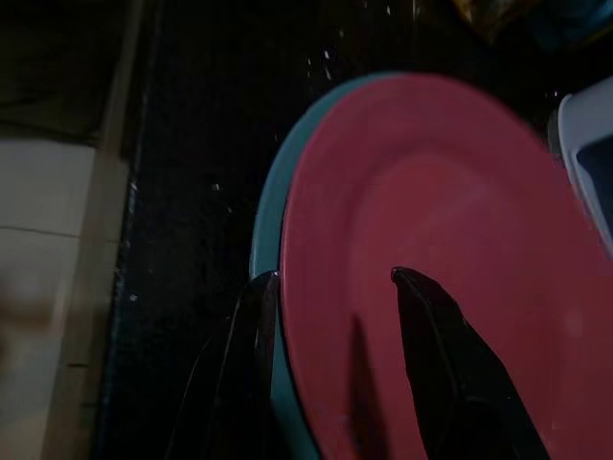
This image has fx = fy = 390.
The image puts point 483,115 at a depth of 19 cm.
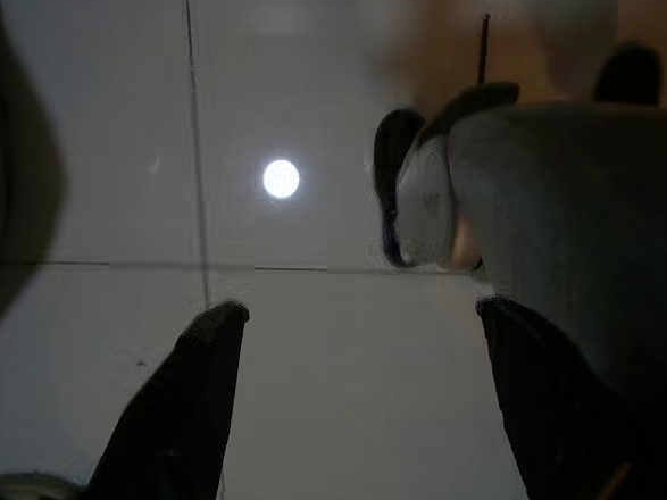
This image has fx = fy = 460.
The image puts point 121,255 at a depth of 60 cm.
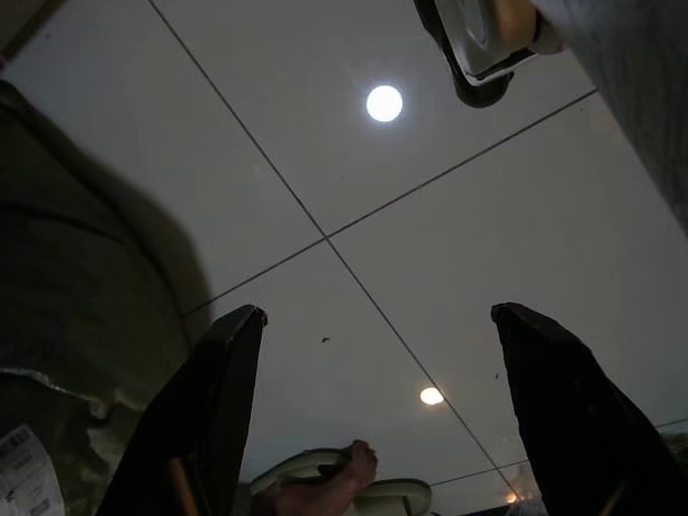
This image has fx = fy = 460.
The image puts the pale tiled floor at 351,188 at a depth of 61 cm.
